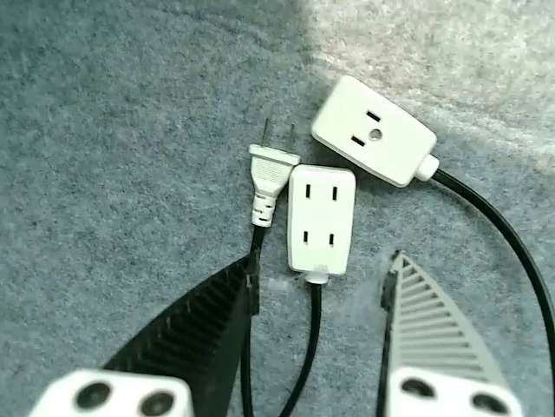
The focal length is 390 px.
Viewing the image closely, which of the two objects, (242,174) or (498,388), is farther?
(242,174)

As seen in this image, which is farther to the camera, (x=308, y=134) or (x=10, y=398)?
(x=10, y=398)

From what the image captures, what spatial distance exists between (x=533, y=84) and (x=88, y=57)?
210mm

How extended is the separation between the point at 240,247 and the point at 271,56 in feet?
0.31

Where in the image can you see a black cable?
(507, 231)

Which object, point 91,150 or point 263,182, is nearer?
point 263,182

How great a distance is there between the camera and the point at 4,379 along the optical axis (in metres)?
0.25

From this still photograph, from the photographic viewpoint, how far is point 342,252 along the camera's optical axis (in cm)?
18.1

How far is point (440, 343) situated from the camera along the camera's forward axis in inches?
3.53

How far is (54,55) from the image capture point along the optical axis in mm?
203

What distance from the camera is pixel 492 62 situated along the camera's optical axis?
0.17 m

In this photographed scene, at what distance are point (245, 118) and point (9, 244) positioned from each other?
0.524 feet

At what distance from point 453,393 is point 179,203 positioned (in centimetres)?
16.3

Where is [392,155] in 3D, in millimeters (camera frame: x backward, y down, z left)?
(-167, -23, -49)

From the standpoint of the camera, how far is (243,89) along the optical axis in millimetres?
190

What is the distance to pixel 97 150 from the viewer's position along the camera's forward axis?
210mm

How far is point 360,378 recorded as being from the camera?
20.9 centimetres

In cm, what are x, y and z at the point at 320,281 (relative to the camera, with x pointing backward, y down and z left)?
(-19.0, 3.5, -2.1)

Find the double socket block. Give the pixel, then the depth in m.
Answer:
(321,217), 0.179 m
